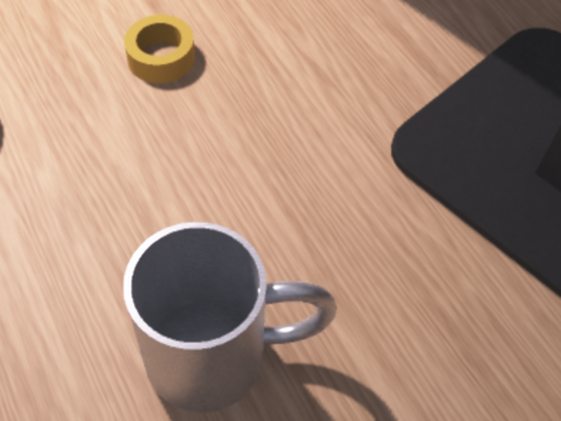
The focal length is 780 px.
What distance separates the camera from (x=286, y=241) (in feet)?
1.565

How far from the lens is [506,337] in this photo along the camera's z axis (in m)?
0.449

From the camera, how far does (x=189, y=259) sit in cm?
40.4

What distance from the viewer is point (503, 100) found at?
531 millimetres

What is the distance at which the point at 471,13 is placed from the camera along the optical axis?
1.933 ft

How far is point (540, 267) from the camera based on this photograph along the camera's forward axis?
46.3 centimetres

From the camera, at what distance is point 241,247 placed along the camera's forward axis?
37.8cm
